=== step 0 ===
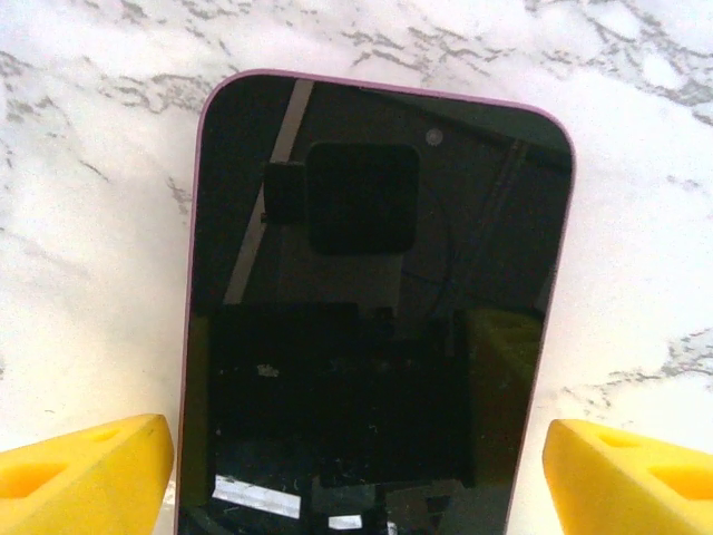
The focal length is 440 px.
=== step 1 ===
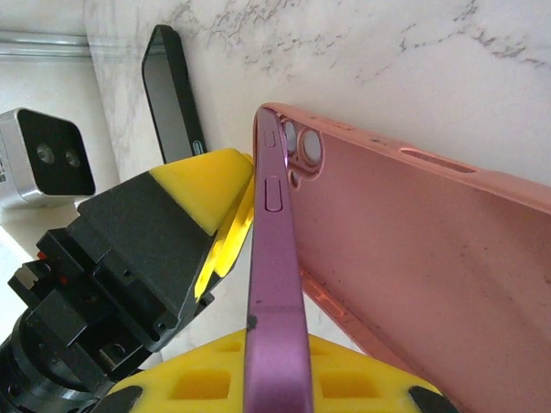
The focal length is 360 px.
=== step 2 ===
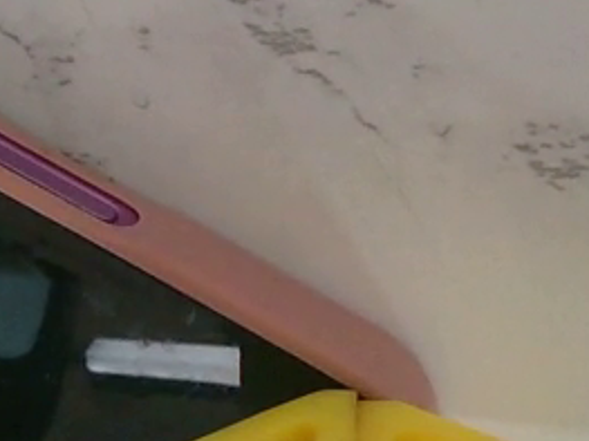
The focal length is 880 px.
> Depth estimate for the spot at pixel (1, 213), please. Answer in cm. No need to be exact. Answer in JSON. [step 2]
{"result_cm": 9}
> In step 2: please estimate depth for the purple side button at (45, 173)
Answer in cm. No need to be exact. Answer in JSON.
{"result_cm": 9}
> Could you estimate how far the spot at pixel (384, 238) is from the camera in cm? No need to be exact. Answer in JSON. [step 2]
{"result_cm": 9}
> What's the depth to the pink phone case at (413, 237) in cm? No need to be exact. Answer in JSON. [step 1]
{"result_cm": 11}
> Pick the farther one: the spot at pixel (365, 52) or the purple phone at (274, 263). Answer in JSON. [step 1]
{"result": "spot at pixel (365, 52)"}
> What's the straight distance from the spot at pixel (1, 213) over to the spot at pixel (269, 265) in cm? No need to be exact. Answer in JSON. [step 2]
{"result_cm": 3}
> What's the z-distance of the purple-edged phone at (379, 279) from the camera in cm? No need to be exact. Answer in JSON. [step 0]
{"result_cm": 8}
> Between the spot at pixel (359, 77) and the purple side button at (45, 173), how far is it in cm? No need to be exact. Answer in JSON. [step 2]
{"result_cm": 3}
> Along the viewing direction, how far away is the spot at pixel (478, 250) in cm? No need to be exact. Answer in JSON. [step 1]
{"result_cm": 9}
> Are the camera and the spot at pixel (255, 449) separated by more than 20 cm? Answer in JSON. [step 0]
{"result": false}
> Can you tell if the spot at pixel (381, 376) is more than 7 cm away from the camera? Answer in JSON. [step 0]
{"result": true}
